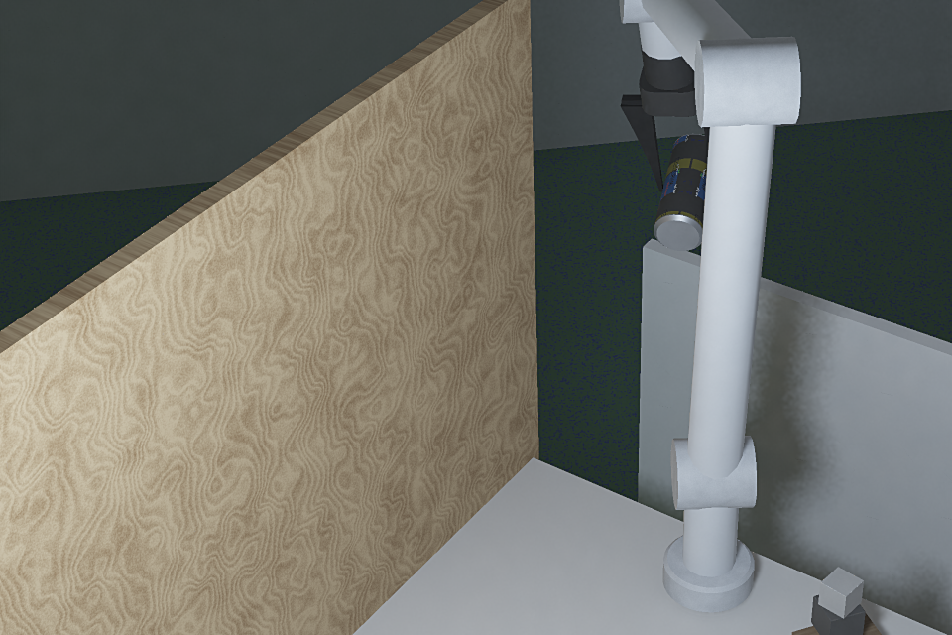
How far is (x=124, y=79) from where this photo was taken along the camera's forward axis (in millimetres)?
4277

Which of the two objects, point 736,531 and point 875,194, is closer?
point 736,531

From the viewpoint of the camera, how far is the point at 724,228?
1.660m

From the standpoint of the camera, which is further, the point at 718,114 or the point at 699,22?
the point at 699,22

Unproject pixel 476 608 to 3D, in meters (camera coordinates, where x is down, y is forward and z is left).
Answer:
(0.300, 2.000, -0.001)

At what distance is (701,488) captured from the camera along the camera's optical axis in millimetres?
1895

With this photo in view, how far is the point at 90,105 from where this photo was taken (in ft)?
14.122

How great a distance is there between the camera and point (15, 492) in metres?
1.470

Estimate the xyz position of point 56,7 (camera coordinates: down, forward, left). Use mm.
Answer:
(-665, 4156, 901)

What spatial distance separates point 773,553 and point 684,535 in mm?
496

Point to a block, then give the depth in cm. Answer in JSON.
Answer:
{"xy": [841, 592], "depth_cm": 187.2}

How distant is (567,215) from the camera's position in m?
4.291

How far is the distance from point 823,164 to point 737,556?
8.379 feet

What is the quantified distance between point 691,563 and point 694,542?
30 millimetres

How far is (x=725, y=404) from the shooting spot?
1816mm

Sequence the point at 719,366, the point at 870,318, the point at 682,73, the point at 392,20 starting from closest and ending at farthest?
the point at 719,366 → the point at 682,73 → the point at 870,318 → the point at 392,20

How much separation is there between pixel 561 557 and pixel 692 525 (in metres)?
0.175

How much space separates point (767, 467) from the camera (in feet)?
7.747
